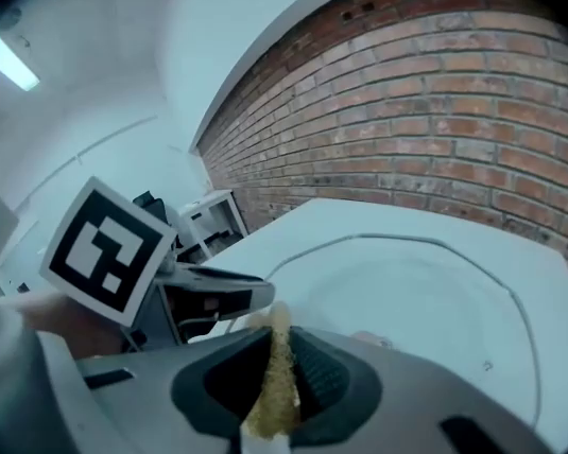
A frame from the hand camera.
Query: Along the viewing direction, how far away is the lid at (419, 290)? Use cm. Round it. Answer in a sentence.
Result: From the lens, the lid at (419, 290) is about 18 centimetres away.
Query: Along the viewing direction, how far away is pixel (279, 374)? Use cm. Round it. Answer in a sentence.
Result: From the lens, pixel (279, 374) is about 8 centimetres away.
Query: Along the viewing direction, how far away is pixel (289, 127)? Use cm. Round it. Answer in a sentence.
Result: From the lens, pixel (289, 127) is about 72 centimetres away.
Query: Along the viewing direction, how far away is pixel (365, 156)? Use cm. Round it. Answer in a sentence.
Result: From the lens, pixel (365, 156) is about 52 centimetres away.
